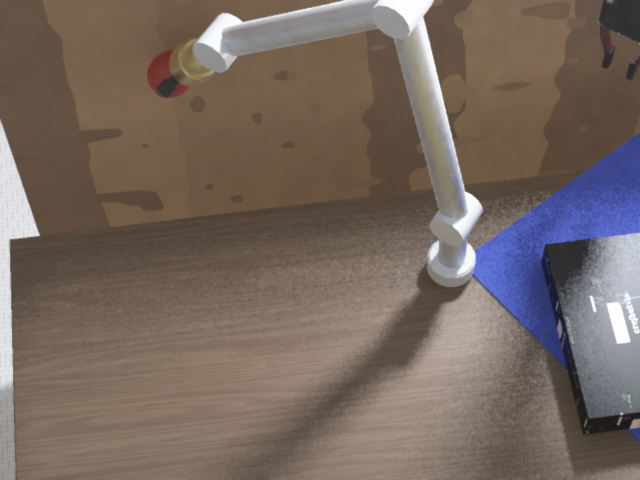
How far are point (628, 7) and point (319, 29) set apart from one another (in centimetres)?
44.9

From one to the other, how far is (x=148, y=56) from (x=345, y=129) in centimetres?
41.2

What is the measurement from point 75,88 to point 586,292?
88.4cm

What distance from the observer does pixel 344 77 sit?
248.8 centimetres

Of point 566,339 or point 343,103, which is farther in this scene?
point 343,103

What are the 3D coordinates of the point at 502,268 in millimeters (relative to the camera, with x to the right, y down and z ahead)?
(282, 44, 2291)

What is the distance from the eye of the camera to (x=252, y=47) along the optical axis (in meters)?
1.996

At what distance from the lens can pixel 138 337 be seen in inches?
88.28

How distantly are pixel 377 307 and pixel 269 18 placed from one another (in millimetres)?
514

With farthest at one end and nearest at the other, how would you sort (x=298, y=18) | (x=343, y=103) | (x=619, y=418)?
(x=343, y=103) > (x=619, y=418) > (x=298, y=18)

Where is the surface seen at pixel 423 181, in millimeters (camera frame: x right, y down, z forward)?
(195, -110, 2791)

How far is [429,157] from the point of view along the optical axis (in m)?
2.043

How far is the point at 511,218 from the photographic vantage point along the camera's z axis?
92.20 inches

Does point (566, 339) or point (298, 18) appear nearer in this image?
point (298, 18)

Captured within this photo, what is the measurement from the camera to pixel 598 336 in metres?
2.164

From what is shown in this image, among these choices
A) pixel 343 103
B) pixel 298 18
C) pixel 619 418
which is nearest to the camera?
pixel 298 18

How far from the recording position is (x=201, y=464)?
6.999 feet

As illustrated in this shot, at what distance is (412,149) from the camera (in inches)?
106.13

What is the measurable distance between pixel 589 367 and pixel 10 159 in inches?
72.24

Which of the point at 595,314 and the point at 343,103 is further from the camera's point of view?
the point at 343,103

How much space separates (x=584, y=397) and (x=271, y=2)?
76.9cm

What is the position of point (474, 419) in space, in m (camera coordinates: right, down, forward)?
(0.225, 0.262, 2.163)

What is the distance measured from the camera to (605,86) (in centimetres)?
260.8
